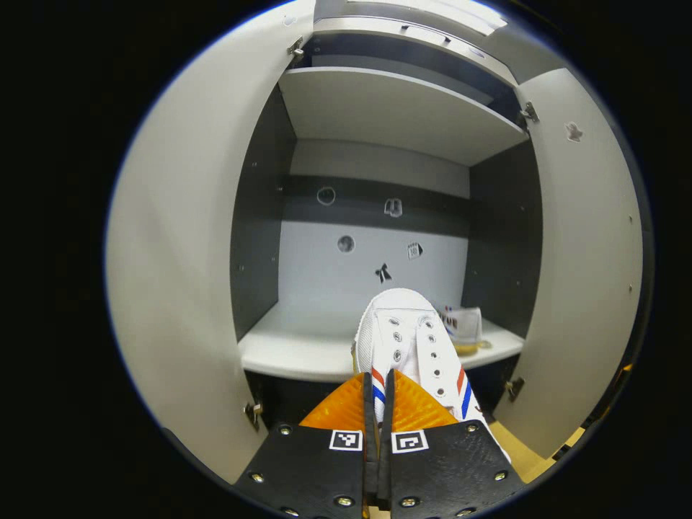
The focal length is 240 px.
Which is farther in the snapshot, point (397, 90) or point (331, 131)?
point (331, 131)

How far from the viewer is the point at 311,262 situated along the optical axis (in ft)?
1.740

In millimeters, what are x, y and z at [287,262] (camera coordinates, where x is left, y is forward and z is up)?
(135, 523, -6)

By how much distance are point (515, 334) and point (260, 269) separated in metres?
0.493

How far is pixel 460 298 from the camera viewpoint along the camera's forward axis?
1.845 feet

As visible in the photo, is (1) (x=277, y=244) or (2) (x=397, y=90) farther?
(1) (x=277, y=244)

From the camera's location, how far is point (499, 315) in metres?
0.378

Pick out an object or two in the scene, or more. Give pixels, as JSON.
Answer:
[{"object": "white shoe", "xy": [411, 343]}]

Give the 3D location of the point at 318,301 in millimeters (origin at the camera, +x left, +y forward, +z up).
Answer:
(68, 541, -114)

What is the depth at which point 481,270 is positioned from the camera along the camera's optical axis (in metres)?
0.454

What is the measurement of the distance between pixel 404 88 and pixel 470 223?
0.391 m

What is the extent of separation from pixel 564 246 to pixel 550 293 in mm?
88

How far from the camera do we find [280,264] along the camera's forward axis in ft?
1.708

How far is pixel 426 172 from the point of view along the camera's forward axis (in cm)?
52.5

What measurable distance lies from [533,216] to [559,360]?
286mm

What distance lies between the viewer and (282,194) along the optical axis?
477mm

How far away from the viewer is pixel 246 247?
323mm
